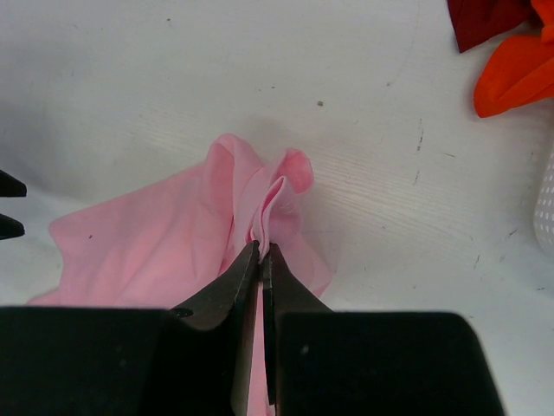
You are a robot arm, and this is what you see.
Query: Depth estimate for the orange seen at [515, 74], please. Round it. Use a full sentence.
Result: In camera coordinates, the orange seen at [515, 74] has a depth of 12 inches.
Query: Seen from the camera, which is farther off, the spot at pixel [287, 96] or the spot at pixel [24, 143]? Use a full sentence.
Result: Measured from the camera, the farther of the spot at pixel [287, 96] and the spot at pixel [24, 143] is the spot at pixel [24, 143].
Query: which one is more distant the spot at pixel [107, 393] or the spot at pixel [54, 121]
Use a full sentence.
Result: Depth comparison of the spot at pixel [107, 393] and the spot at pixel [54, 121]: the farther is the spot at pixel [54, 121].
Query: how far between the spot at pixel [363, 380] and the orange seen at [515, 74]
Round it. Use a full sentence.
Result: Between the spot at pixel [363, 380] and the orange seen at [515, 74], the distance is 14 inches.
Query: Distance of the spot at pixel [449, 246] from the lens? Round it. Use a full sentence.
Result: The distance from the camera to the spot at pixel [449, 246] is 14 inches.
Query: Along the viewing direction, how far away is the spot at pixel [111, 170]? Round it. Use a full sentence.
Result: The distance from the camera to the spot at pixel [111, 170] is 16 inches.
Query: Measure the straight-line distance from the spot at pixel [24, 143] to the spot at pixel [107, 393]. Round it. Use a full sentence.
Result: As the crow flies, the spot at pixel [24, 143] to the spot at pixel [107, 393] is 21 inches.
